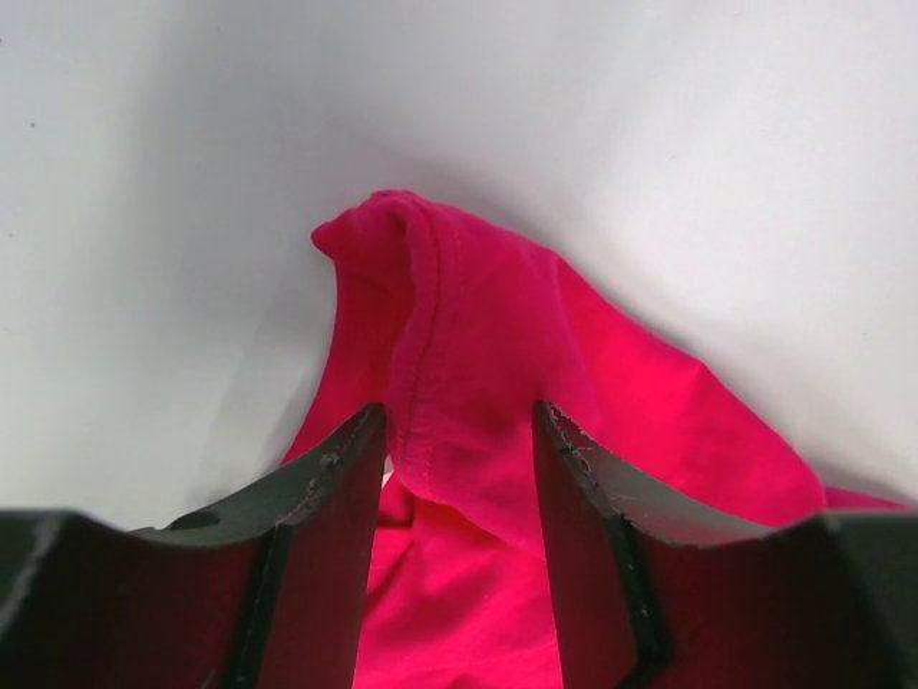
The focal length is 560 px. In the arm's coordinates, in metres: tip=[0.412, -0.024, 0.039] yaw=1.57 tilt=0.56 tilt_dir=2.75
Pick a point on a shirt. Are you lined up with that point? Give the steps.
Shirt: at (474, 330)
Where the gripper would land: (455, 412)
Gap right in the picture ≈ 0.005 m
Gap up in the picture ≈ 0.023 m
Picture right, in the arm's axes = (cos(yaw), sin(yaw)) = (cos(1.57), sin(1.57)) = (0.001, 1.000)
Picture up, in the arm's axes = (-sin(yaw), cos(yaw)) = (-1.000, 0.001)
Move = gap right × picture right + gap up × picture up = 0.005 × (0.001, 1.000) + 0.023 × (-1.000, 0.001) = (-0.023, 0.005) m
Goal = tip + move = (0.412, -0.024) + (-0.023, 0.005) = (0.389, -0.019) m
Distance to move = √((-0.023)² + 0.005²) = 0.024 m
Lined up (within 0.02 m)? 0.024 ≥ 0.02, so no
